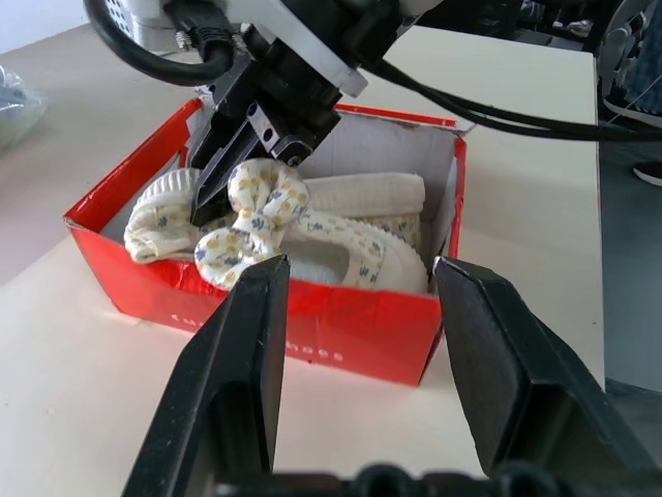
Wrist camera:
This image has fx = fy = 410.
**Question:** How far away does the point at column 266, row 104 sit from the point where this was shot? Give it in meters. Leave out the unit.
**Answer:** 0.175

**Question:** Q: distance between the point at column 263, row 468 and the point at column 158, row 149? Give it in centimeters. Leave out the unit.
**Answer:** 21.9

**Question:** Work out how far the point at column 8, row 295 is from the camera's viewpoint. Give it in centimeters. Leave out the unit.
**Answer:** 24.5

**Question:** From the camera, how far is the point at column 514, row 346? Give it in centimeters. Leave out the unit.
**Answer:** 6.5

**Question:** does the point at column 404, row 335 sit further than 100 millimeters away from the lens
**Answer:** Yes.

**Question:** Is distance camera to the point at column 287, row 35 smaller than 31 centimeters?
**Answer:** Yes.

